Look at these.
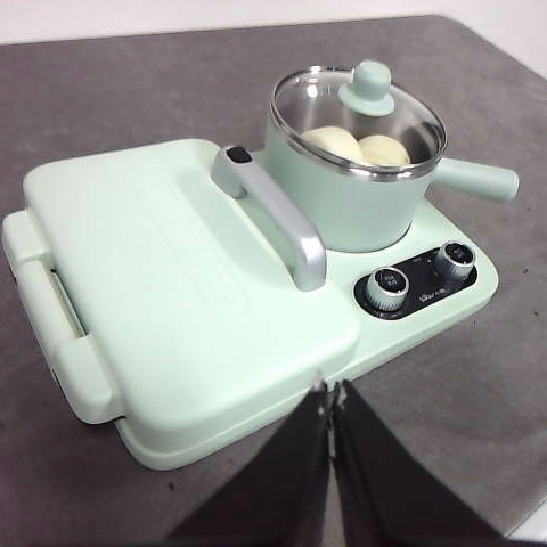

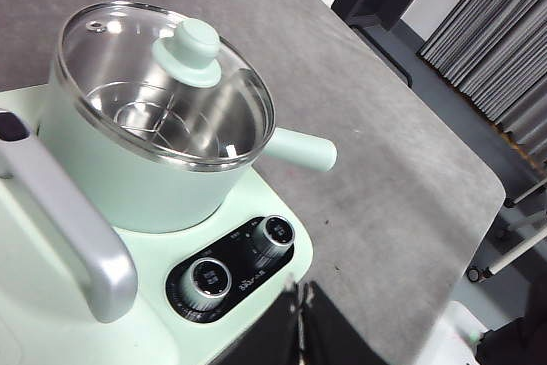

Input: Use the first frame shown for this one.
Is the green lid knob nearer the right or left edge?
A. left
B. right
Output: B
